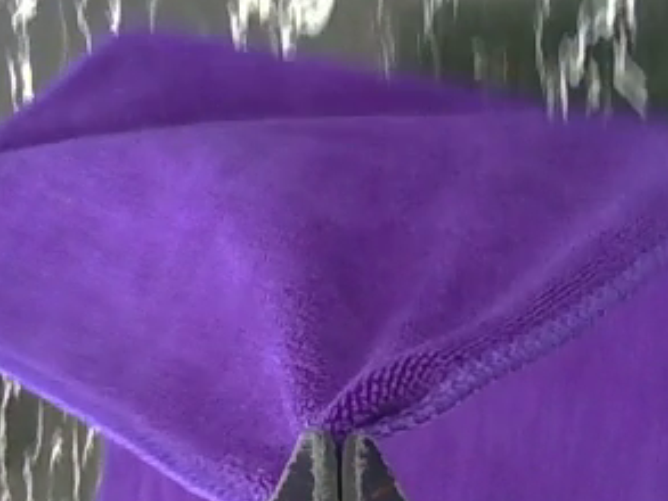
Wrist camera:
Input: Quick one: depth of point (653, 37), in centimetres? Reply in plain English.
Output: Relative to the camera, point (653, 37) sits at a depth of 29.2 cm.
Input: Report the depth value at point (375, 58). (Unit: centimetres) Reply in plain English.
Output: The z-distance from the camera to point (375, 58) is 35.7 cm.
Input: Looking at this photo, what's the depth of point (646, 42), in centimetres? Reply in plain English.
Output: Point (646, 42) is at a depth of 29.3 cm.
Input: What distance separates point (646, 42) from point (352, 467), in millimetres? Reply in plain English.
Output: The segment joining point (646, 42) and point (352, 467) has a length of 220 mm.
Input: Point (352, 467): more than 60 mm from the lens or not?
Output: Yes.
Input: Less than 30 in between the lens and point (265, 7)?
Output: Yes.
